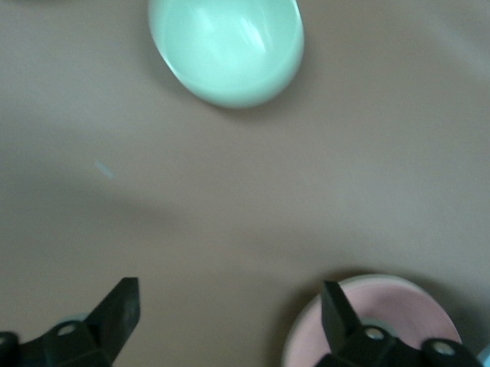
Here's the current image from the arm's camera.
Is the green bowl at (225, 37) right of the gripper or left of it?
Left.
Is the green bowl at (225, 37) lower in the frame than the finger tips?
No.
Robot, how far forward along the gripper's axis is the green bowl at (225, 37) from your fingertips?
18.0 centimeters.
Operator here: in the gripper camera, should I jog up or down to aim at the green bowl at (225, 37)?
Up.
